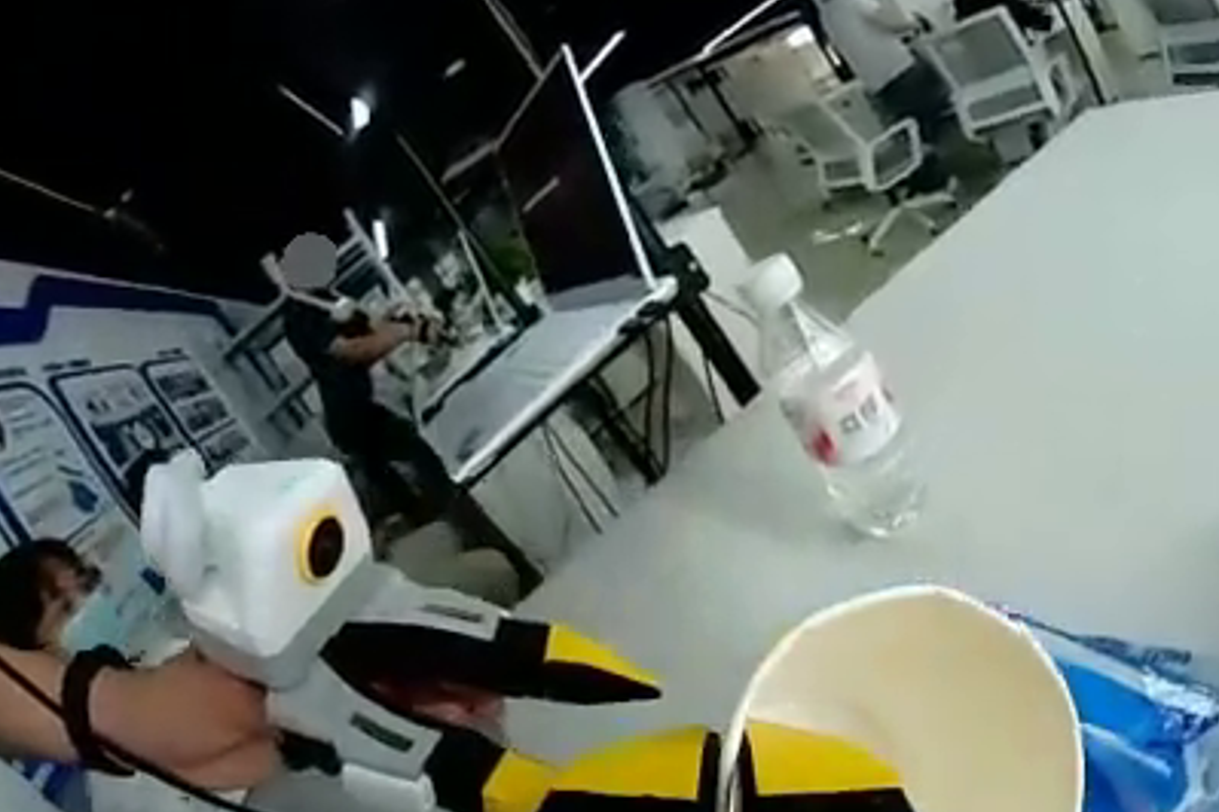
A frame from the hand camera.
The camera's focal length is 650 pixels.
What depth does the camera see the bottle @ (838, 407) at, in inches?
In camera coordinates, the bottle @ (838, 407) has a depth of 13.0 inches.

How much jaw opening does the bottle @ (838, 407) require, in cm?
Edge to edge, the bottle @ (838, 407) spans 5.2 centimeters.

